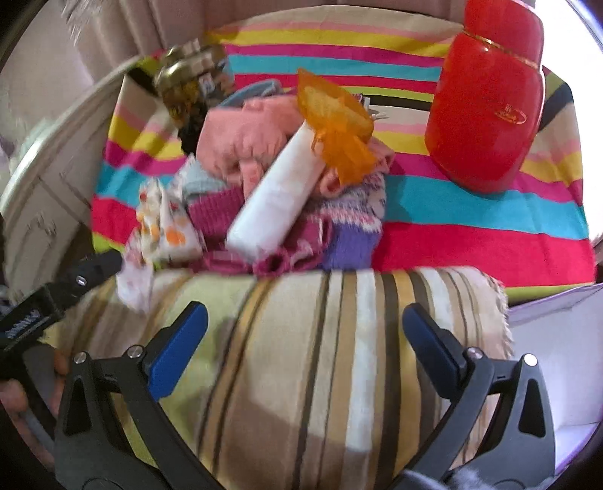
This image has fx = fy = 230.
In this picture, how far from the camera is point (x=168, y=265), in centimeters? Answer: ~17.3 centimeters
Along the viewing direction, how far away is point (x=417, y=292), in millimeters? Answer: ~110 millimeters
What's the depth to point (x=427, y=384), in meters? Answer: ~0.078 meters
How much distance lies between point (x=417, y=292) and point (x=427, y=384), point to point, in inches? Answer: ~1.9 inches
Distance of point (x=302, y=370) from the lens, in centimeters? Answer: ~9.2 centimeters
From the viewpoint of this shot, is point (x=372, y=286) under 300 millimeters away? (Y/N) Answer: Y
